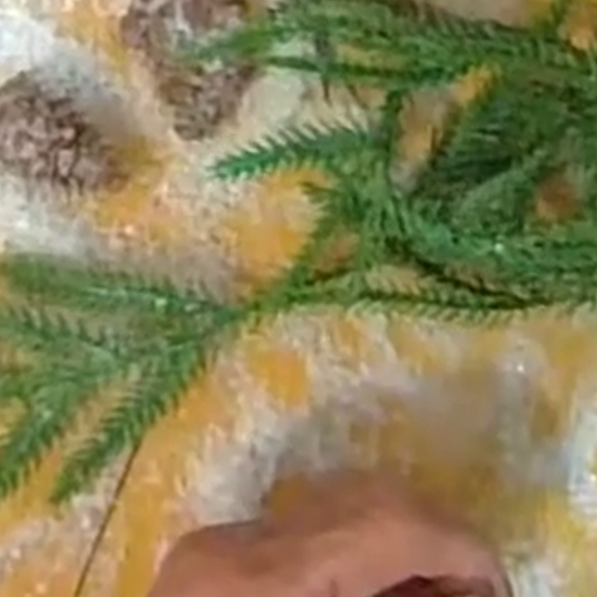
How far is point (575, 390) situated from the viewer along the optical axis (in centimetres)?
35.5

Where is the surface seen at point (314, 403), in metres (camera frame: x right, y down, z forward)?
(0.004, 0.028, 0.348)

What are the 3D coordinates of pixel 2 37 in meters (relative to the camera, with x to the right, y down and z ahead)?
(-0.075, -0.067, 0.327)

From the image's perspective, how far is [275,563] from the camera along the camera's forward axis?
28.4cm

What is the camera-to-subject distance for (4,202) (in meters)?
0.331

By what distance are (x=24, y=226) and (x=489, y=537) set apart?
151mm

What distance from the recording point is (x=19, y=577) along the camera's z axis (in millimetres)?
345

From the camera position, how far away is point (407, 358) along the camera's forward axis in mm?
350

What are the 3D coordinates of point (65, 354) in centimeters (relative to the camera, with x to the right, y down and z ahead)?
(-5.8, 1.3, 32.9)

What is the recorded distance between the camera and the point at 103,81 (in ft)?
1.086

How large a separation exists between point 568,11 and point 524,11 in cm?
1.8

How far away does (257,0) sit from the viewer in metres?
0.332

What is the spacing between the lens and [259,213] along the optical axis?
33.9cm

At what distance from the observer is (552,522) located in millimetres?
359
